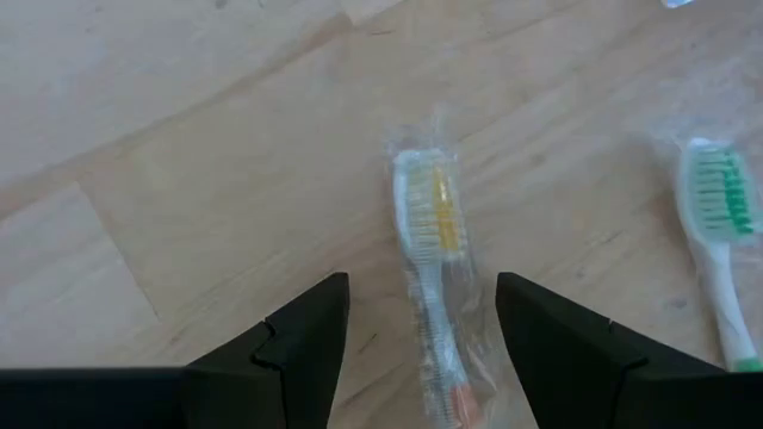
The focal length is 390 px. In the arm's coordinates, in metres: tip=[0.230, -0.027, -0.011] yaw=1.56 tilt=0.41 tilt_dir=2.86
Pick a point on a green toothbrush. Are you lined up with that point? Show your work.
Green toothbrush: at (715, 238)
Spot straight below the gripper: (417, 283)
Offset right in the picture ≈ 0.090 m
Offset up in the picture ≈ 0.013 m
Picture right, in the arm's axes = (cos(yaw), sin(yaw)) = (cos(1.56), sin(1.56)) = (0.011, 1.000)
Picture up, in the arm's axes = (-sin(yaw), cos(yaw)) = (-1.000, 0.011)
Move = offset right · picture right + offset up · picture up = 0.090 · (0.011, 1.000) + 0.013 · (-1.000, 0.011) = (-0.012, 0.090) m
Target = tip + move = (0.230, -0.027) + (-0.012, 0.090) = (0.218, 0.063) m
Distance to move = √((-0.012)² + 0.090²) = 0.091 m
Lined up (within 0.02 m)? 0.091 ≥ 0.02, so no
